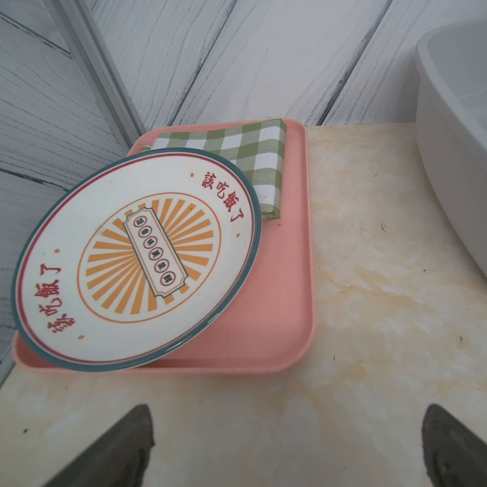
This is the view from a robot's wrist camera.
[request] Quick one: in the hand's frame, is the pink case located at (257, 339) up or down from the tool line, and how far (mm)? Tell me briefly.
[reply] Move the gripper 48 mm down.
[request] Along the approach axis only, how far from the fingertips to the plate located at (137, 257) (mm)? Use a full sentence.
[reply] Only counting the approach direction, the plate located at (137, 257) is forward of the fingertip plane by 145 mm.
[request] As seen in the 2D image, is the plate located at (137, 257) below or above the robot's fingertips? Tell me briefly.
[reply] In the 2D image, the plate located at (137, 257) is above the robot's fingertips.
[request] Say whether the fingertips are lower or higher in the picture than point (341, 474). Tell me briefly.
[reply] In the picture, the fingertips appear higher than point (341, 474).
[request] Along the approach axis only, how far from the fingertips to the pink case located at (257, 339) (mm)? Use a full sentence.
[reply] Only counting the approach direction, the pink case located at (257, 339) is forward of the fingertip plane by 85 mm.
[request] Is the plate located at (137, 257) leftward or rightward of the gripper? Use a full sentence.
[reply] The lateral correction needed for the plate located at (137, 257) is to the left.
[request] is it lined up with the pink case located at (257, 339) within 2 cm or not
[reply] no
